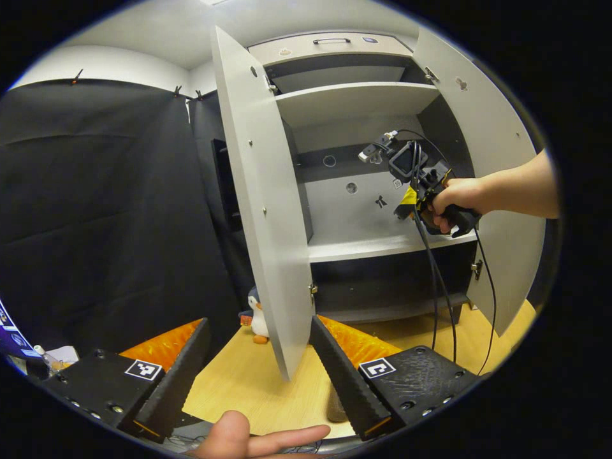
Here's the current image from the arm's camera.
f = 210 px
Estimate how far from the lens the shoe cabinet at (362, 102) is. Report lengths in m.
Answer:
0.464
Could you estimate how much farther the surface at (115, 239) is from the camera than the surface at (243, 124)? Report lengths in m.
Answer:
0.244
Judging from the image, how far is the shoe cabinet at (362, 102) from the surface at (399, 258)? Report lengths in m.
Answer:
0.577
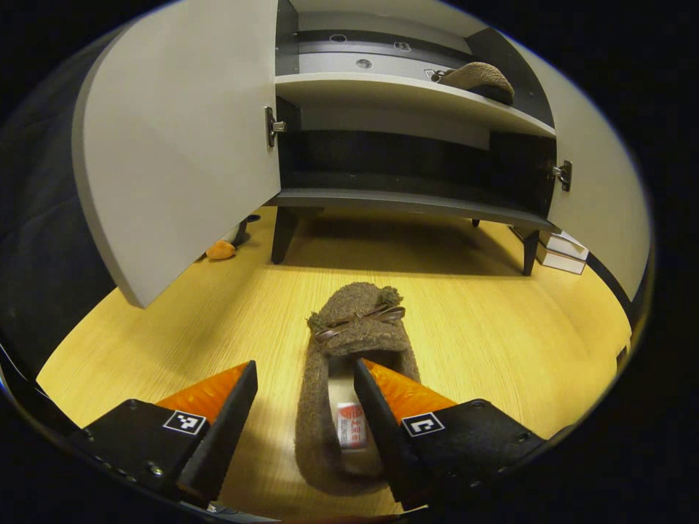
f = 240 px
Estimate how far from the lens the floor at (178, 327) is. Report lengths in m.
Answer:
0.224
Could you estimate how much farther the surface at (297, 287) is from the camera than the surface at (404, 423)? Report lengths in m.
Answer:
0.247
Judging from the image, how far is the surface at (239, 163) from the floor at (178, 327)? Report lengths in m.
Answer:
0.235
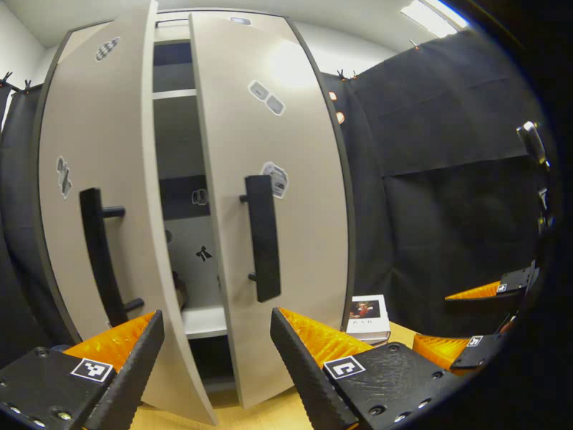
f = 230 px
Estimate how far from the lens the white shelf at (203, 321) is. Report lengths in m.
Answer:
0.328
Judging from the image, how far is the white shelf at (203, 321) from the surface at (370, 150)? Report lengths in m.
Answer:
1.194
